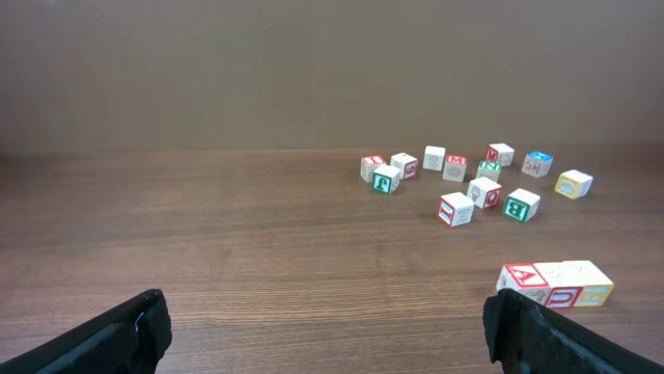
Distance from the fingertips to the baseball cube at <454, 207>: 34.7 centimetres.
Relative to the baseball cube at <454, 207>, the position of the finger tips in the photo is lower.
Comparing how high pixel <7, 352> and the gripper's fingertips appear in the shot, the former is lower.
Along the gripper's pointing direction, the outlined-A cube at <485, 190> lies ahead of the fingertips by 32.8 centimetres.
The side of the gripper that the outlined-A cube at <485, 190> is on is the right.
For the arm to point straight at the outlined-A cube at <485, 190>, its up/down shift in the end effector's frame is 12.7 centimetres down.
